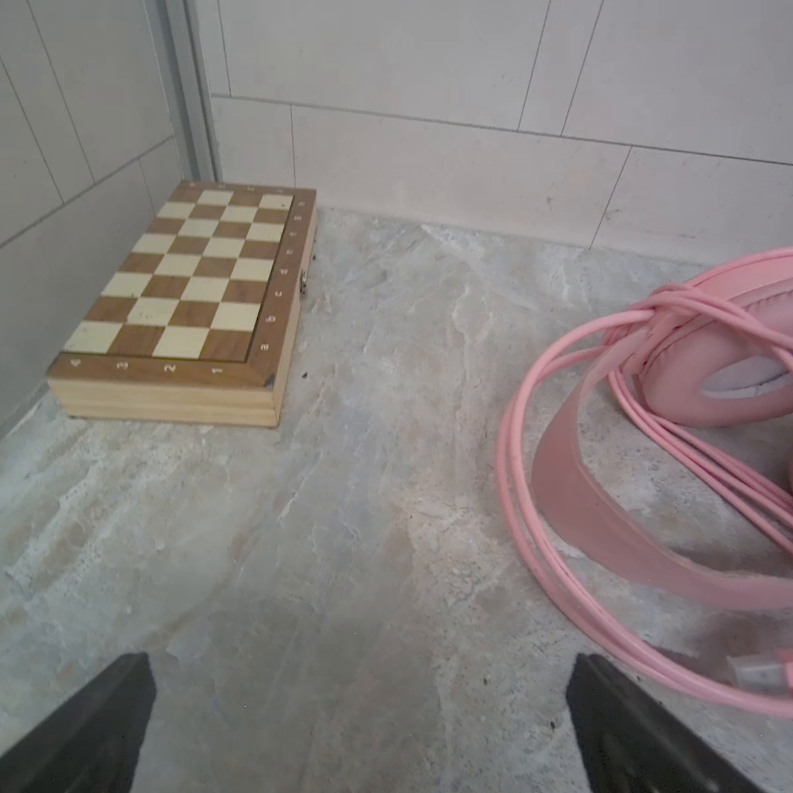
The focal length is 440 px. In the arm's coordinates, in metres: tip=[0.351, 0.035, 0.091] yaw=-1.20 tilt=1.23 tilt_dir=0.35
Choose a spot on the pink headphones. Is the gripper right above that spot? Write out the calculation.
Pink headphones: pixel (770, 339)
Going straight down, the gripper lands at: (344, 759)
Gap right in the picture ≈ 0.183 m
Gap up in the picture ≈ 0.128 m
Picture right, in the arm's axes = (cos(yaw), sin(yaw)) = (cos(-1.20), sin(-1.20)) = (0.362, -0.932)
Picture up, in the arm's axes = (-sin(yaw), cos(yaw)) = (0.932, 0.362)
Move = gap right * picture right + gap up * picture up = 0.183 * (0.362, -0.932) + 0.128 * (0.932, 0.362) = (0.186, -0.124) m
Target = tip + move = (0.351, 0.035) + (0.186, -0.124) = (0.537, -0.089) m
Distance to move = sqrt(0.186^2 + (-0.124)^2) = 0.224 m
Lined up (within 0.02 m)? 0.224 >= 0.02, so no
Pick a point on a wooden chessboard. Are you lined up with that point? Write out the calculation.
Wooden chessboard: pixel (180, 345)
Going straight down, the gripper lands at: (344, 759)
Gap right in the picture ≈ -0.096 m
Gap up in the picture ≈ 0.176 m
Picture right, in the arm's axes = (cos(yaw), sin(yaw)) = (cos(-1.20), sin(-1.20)) = (0.362, -0.932)
Picture up, in the arm's axes = (-sin(yaw), cos(yaw)) = (0.932, 0.362)
Move = gap right * picture right + gap up * picture up = -0.096 * (0.362, -0.932) + 0.176 * (0.932, 0.362) = (0.129, 0.153) m
Target = tip + move = (0.351, 0.035) + (0.129, 0.153) = (0.480, 0.188) m
Distance to move = sqrt(0.129^2 + 0.153^2) = 0.200 m
Lined up (within 0.02 m)? 0.200 >= 0.02, so no
